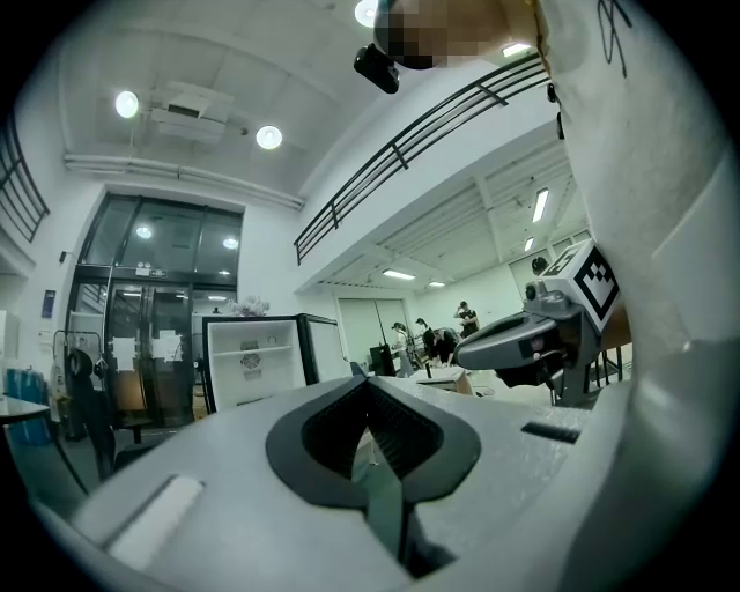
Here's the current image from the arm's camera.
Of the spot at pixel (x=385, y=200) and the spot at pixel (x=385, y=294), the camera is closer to the spot at pixel (x=385, y=200).
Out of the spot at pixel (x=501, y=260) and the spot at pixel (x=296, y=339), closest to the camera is the spot at pixel (x=296, y=339).
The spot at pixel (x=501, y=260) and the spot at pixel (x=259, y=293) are 6.70 m apart.
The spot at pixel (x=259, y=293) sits 3.11 m from the camera.
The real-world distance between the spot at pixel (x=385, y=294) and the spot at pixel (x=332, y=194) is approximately 3.58 m.
